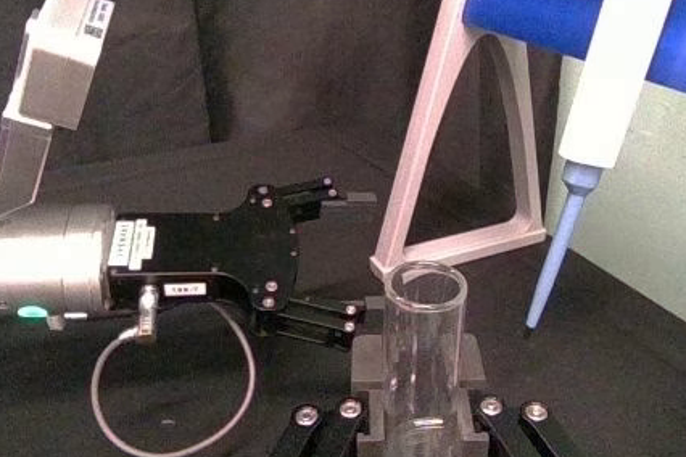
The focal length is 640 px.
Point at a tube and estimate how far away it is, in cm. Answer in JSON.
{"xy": [425, 293], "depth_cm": 14.4}
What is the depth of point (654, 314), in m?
0.49
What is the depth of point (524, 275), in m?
0.53
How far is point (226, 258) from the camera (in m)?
0.33
